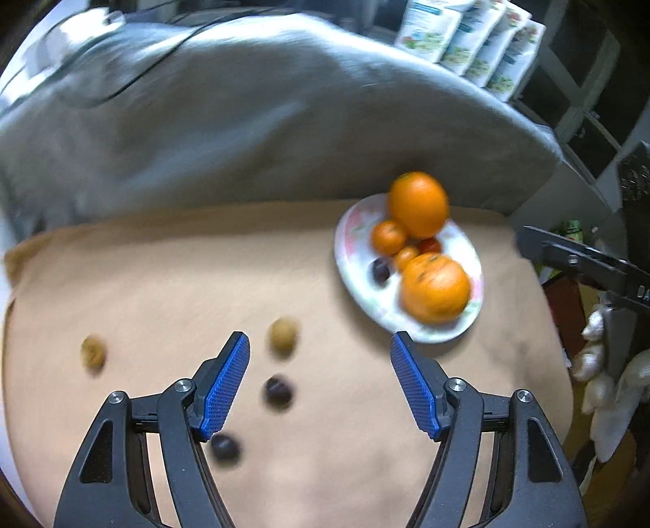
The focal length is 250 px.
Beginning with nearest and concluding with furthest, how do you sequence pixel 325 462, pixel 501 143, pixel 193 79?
pixel 193 79 → pixel 325 462 → pixel 501 143

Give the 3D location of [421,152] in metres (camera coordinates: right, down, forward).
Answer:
(0.107, -0.124, 0.231)

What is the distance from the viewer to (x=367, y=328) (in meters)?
0.234

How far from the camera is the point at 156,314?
0.647 ft

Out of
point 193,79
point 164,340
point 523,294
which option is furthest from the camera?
point 523,294

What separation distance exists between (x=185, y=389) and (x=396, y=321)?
0.190 meters

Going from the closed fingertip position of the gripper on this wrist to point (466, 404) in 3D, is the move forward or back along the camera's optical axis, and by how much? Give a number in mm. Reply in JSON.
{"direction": "back", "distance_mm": 71}

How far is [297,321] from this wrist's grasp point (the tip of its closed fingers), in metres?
0.097

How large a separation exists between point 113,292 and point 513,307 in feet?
1.671

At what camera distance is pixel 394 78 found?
153 mm

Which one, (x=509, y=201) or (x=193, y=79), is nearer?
(x=193, y=79)

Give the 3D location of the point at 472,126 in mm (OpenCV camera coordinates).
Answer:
(163, -153, 201)

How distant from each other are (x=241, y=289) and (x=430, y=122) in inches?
9.63

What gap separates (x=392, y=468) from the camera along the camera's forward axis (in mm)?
170

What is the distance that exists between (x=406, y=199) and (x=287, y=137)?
0.426 feet

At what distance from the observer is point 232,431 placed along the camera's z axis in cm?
16.7

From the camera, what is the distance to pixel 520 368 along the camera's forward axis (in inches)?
9.53

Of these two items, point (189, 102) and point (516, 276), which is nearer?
point (189, 102)

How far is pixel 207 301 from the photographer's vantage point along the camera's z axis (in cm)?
21.5

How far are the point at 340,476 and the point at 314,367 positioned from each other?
107 millimetres

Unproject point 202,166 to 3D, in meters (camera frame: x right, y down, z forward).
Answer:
(-0.099, -0.085, 0.180)

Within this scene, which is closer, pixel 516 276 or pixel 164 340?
pixel 164 340

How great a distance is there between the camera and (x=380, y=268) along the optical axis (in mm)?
246

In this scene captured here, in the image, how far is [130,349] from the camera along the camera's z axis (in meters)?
0.176

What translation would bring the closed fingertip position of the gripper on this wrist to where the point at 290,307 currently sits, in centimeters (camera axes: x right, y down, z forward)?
(-2.8, 0.1, 9.9)

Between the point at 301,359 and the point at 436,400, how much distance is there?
0.158 m

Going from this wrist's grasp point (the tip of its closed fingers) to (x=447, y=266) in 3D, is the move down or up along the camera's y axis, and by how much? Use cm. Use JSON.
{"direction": "up", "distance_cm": 3.7}
